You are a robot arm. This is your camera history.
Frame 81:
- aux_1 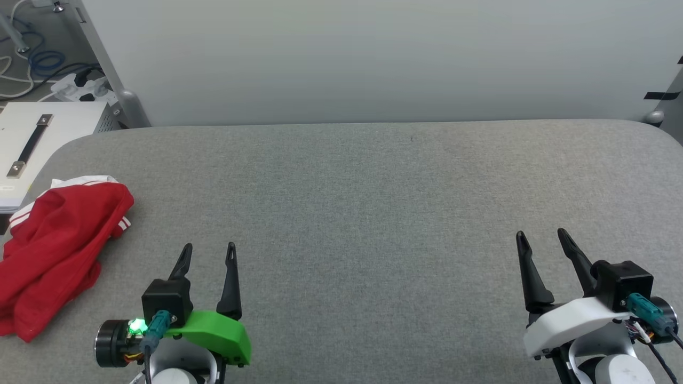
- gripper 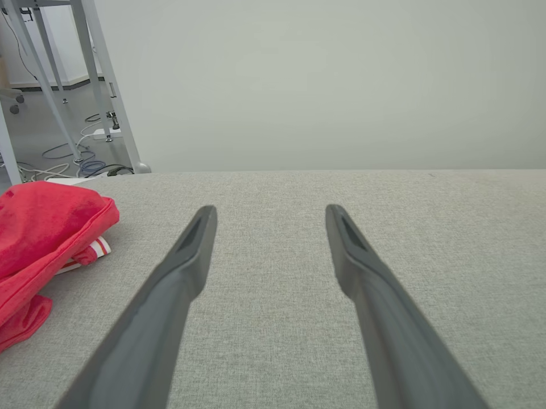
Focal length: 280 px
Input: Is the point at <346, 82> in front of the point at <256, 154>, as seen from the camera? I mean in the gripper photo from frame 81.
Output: Yes.
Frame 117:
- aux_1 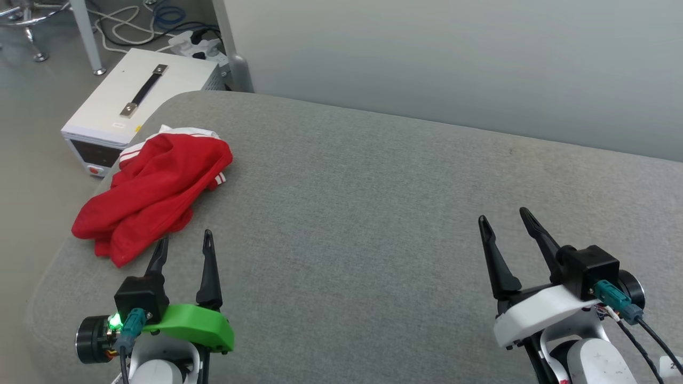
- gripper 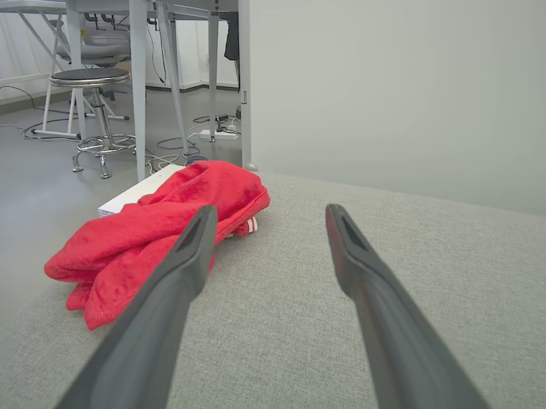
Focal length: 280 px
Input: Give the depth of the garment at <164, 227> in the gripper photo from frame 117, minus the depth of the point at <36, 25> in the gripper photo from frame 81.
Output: -1.62 m.
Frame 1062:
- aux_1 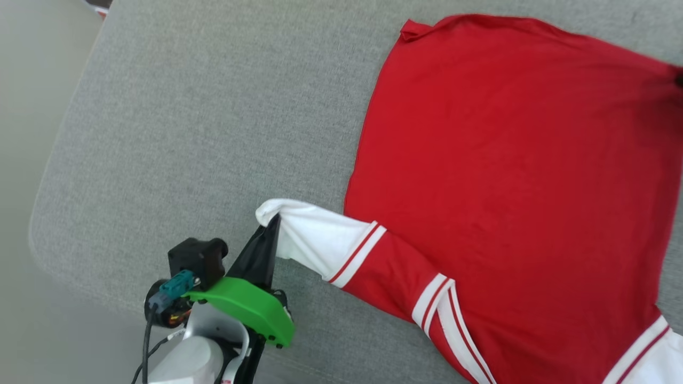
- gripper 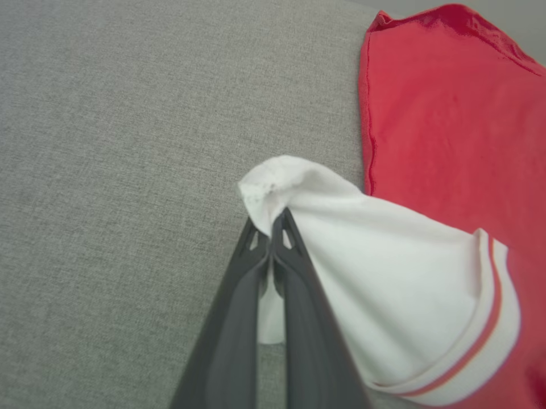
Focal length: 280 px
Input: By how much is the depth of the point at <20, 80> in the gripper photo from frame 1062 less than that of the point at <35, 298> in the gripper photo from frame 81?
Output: 0.06 m.
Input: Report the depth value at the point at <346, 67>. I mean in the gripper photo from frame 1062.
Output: Approximately 0.23 m.
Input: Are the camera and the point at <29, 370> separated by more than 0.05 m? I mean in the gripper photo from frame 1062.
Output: Yes.
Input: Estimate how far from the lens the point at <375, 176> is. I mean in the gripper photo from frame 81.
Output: Approximately 0.45 m.
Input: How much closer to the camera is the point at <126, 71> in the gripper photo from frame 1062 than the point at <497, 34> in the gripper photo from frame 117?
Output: 0.31 m.
